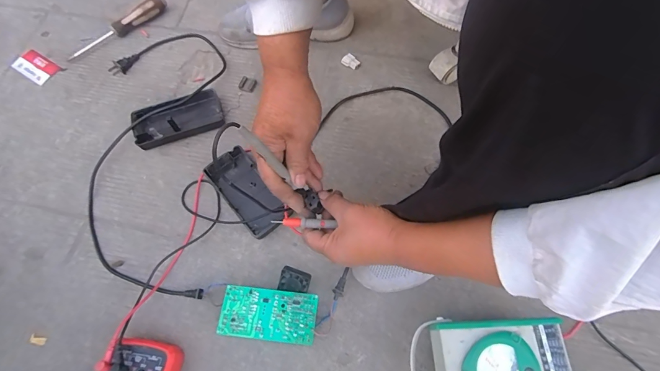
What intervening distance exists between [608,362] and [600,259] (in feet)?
1.233

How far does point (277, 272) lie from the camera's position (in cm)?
49.3

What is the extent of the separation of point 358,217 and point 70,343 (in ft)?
1.412

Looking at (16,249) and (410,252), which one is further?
(16,249)

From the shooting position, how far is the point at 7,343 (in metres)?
0.470

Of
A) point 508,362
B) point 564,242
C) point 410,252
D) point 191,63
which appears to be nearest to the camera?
point 564,242

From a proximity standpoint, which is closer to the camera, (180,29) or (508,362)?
(508,362)

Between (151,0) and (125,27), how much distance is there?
74 millimetres

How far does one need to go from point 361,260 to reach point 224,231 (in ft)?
0.837

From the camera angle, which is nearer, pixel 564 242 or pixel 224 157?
pixel 564 242

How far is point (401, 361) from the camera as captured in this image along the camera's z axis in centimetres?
44.8

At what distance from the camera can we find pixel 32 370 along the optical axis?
1.487 feet

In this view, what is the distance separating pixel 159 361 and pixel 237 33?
0.538 m

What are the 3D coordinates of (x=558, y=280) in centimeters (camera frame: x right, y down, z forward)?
(13.8, 5.7, 21.1)

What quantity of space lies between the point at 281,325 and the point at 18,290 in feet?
1.281

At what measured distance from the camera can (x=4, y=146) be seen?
0.591 meters

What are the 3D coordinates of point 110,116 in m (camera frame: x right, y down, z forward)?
(-0.384, -0.120, 0.610)

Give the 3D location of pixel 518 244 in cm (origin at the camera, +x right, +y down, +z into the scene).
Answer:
(13.2, 4.1, 24.3)

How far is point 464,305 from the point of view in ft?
1.540

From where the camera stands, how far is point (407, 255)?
0.318 meters

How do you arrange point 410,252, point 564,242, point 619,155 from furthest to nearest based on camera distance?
point 410,252 → point 564,242 → point 619,155

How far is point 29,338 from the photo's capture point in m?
0.469

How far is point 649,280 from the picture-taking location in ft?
0.627
